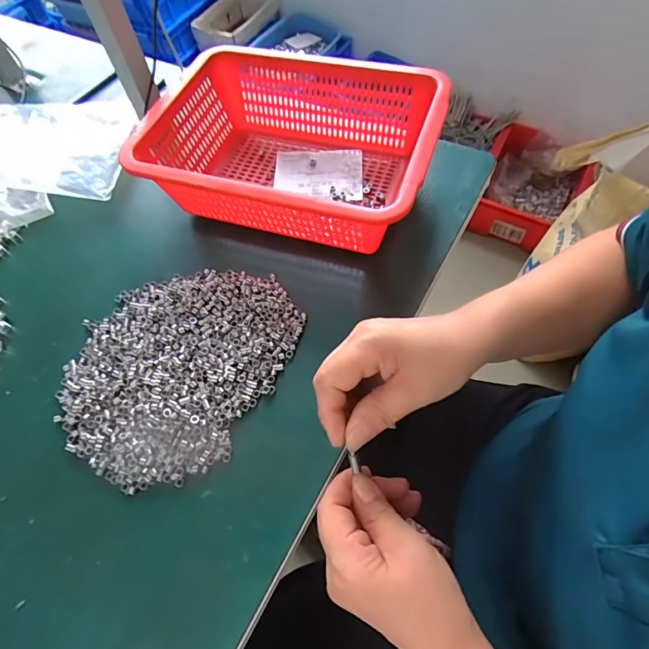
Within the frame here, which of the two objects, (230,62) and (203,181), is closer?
(203,181)

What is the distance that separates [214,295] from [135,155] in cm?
16.3

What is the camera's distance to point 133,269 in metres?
0.487

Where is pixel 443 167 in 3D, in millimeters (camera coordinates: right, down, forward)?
(150, -197, 521)

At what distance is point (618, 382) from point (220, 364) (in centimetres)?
31.0

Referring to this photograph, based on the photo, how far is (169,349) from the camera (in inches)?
16.06

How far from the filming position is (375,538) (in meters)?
0.267

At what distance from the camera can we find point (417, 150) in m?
0.395

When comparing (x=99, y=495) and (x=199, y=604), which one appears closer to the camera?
(x=199, y=604)

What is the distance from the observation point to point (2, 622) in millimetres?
316

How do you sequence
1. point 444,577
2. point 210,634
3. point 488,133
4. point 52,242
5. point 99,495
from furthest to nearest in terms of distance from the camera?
point 488,133
point 52,242
point 99,495
point 210,634
point 444,577

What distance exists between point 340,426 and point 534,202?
1509 mm

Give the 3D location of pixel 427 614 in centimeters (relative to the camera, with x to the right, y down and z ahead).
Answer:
(6.1, 17.0, 24.3)

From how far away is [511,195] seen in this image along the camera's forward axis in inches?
59.36

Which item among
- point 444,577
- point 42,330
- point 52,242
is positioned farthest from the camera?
point 52,242

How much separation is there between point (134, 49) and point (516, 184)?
4.571 ft

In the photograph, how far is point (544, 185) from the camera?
146.4 cm

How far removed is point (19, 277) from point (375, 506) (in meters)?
0.485

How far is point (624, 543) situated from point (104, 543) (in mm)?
357

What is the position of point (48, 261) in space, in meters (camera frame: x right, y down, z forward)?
(-0.335, -0.077, 0.503)

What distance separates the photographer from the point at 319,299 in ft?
1.420

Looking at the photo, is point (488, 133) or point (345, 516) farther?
point (488, 133)

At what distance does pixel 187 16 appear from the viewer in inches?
64.44
